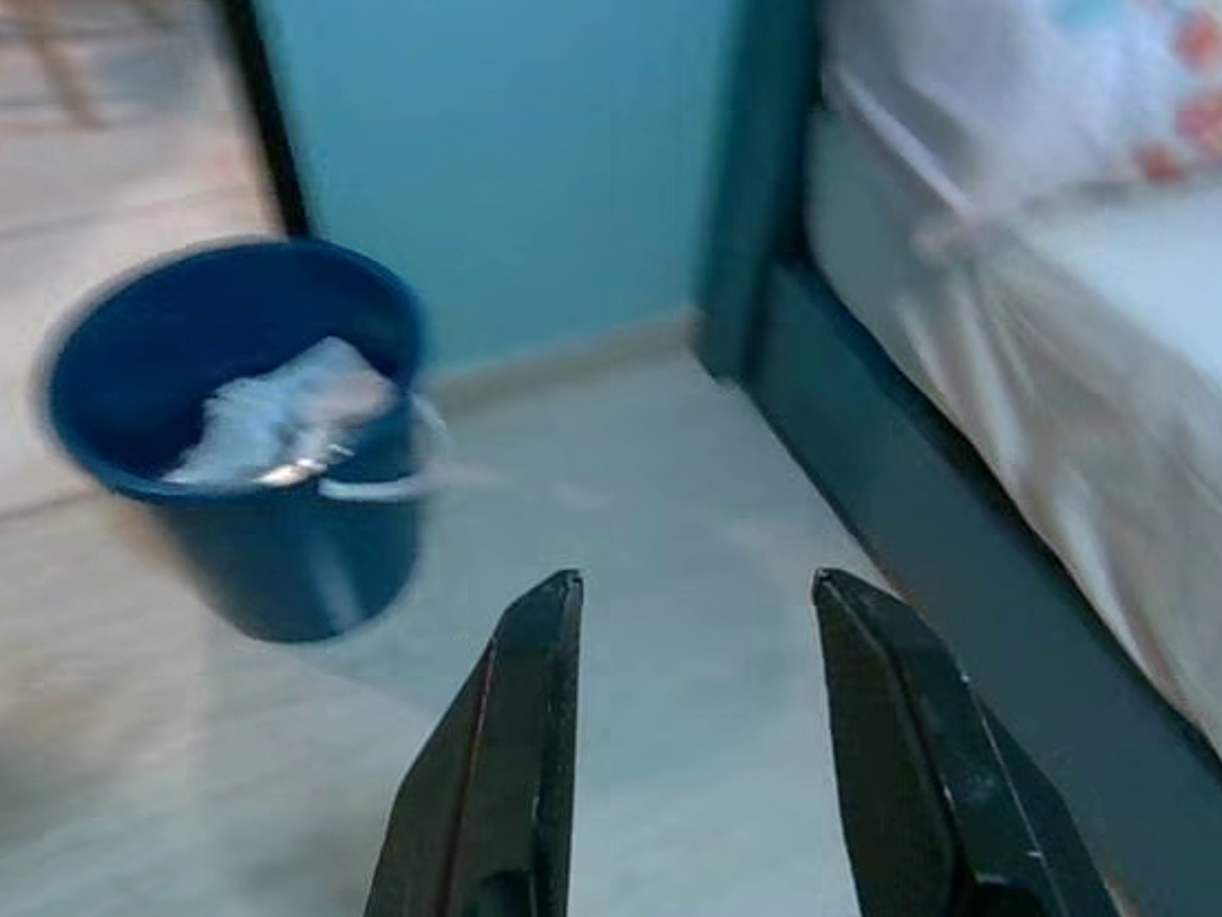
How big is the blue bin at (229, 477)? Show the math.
True size ~ 35.0 cm
Edge pixels: (226, 618), (236, 247)
Size in the image = sqrt((236 - 226)**2 + (618 - 247)**2) = 371 px
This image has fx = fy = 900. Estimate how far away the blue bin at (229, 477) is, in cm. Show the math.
Depth = focal length * true size / size in the image = 900 * 35.0 / 371 = 84.9 cm
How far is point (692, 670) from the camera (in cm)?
87.2
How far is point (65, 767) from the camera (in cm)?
81.4
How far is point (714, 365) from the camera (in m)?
1.104
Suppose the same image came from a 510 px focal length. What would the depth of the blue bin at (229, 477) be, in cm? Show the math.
Depth = focal length * true size / size in the image = 510 * 35.0 / 371 = 48.1 cm
